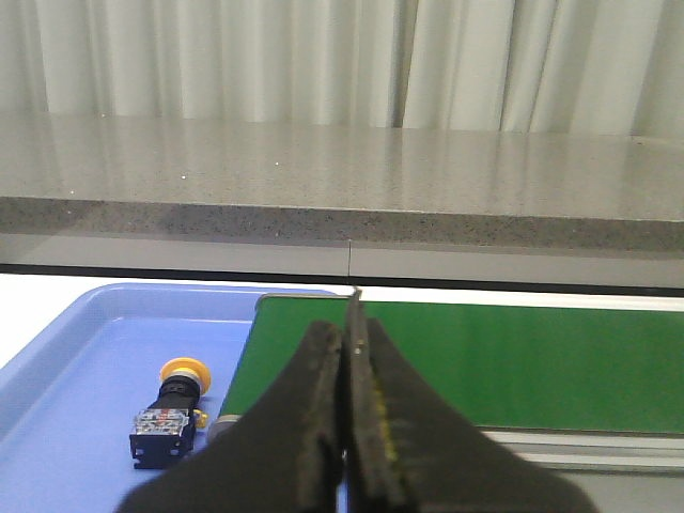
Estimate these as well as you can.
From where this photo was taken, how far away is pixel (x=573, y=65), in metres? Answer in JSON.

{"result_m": 1.059}

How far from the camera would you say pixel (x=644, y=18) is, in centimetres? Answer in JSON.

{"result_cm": 102.3}

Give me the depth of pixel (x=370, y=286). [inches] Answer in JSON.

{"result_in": 25.0}

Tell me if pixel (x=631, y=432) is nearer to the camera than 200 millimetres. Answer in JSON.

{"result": false}

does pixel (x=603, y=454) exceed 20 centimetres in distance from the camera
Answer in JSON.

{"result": true}

